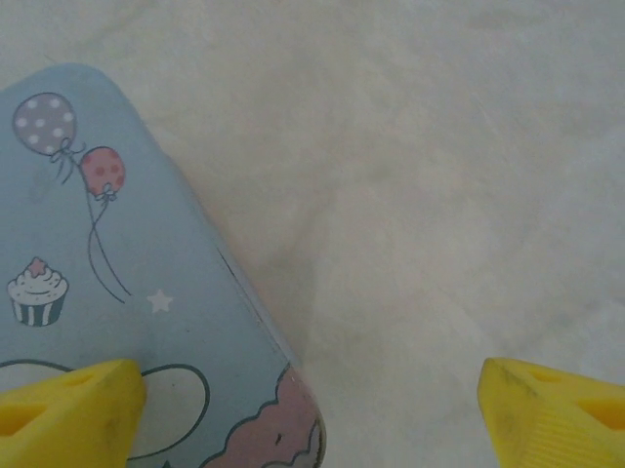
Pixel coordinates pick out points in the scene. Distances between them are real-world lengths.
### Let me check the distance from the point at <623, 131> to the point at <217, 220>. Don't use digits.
Two hundred eight millimetres

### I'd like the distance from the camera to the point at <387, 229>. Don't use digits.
One hundred seventy-nine millimetres

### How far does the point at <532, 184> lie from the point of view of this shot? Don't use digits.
One hundred eighty-six millimetres

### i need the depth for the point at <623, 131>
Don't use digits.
One hundred ninety-three millimetres

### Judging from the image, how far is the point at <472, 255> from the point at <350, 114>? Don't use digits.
Eighty-nine millimetres

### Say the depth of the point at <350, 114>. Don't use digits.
One hundred eighty-four millimetres

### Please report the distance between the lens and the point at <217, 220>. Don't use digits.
One hundred seventy-four millimetres

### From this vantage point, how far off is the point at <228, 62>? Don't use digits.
One hundred eighty-three millimetres

